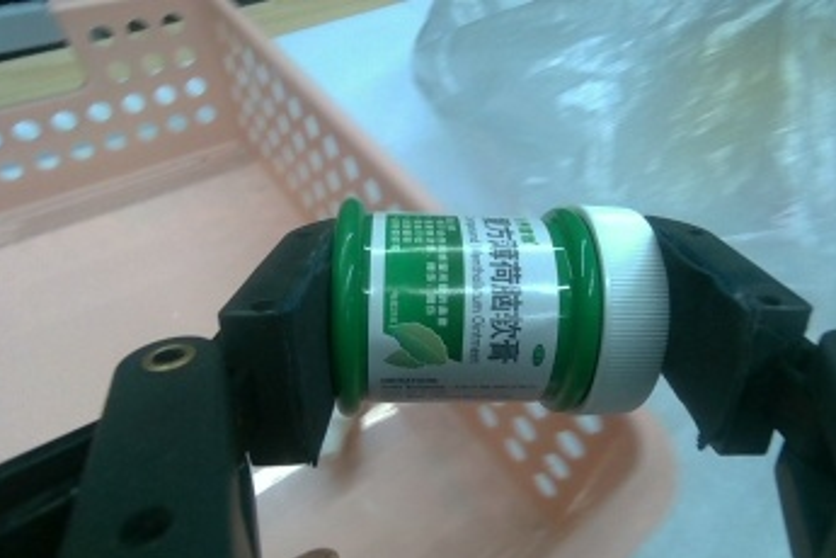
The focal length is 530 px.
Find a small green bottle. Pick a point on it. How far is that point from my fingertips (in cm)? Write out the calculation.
Where the fingertips would meet: pixel (491, 269), depth ≈ 10.8 cm
Small green bottle: pixel (495, 309), depth ≈ 7.7 cm
Ahead = object depth − fingertip depth = 7.7 − 10.8 = -3.1 cm
Right of the fingertips ≈ -0.1 cm
Down from the fingertips ≈ 0.7 cm
Straight-line distance = √(ahead² + right² + down²) = √((-3.1)² + (-0.1)² + 0.7²) = 3.2 cm
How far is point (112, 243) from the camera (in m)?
0.247
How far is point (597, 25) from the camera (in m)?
0.423
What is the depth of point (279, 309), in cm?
6.4
